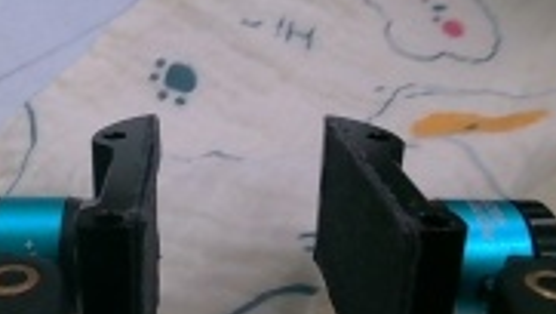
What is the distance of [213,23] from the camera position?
0.222 m

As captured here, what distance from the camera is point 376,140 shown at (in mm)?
103

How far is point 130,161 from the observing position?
8.9 centimetres

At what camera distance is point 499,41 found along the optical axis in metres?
0.255

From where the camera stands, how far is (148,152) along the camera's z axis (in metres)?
0.093

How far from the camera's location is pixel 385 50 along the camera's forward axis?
0.774 feet

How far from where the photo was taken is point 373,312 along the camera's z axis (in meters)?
0.088

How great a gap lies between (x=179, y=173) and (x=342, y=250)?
0.089m

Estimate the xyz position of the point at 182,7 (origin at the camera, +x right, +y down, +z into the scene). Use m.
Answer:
(-0.033, -0.051, 0.224)

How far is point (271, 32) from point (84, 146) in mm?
78

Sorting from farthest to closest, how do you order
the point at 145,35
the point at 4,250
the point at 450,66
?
the point at 450,66, the point at 145,35, the point at 4,250

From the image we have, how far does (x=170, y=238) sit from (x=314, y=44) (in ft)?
0.305

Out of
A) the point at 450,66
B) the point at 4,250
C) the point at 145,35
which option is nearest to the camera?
the point at 4,250

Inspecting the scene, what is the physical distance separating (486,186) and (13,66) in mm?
143

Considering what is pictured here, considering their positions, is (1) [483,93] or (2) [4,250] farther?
(1) [483,93]

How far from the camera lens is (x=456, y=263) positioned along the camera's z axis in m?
0.079

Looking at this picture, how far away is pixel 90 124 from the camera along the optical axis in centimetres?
18.7

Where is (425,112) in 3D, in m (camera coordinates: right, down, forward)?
(0.045, -0.014, 0.219)

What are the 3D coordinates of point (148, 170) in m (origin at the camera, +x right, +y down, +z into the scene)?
(-0.018, 0.002, 0.088)

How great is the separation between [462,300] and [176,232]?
97 millimetres

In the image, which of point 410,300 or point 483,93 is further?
point 483,93
